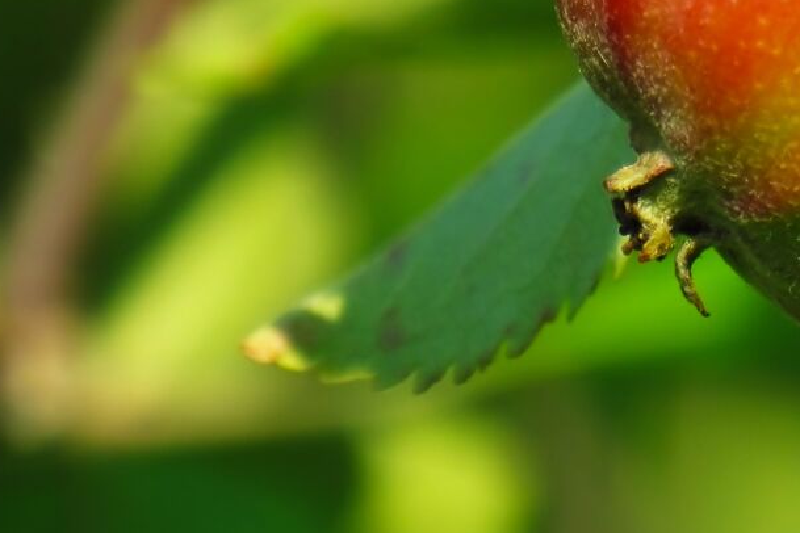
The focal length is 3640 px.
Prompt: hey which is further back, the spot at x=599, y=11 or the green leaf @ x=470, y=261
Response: The green leaf @ x=470, y=261

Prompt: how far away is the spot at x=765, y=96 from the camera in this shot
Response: Roughly 20.0 centimetres

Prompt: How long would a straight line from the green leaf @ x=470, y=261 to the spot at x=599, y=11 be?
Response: Roughly 5.1 centimetres

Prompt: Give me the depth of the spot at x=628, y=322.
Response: Roughly 36.2 centimetres

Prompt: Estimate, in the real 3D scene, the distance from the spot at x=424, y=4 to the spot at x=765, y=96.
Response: Roughly 13.4 centimetres

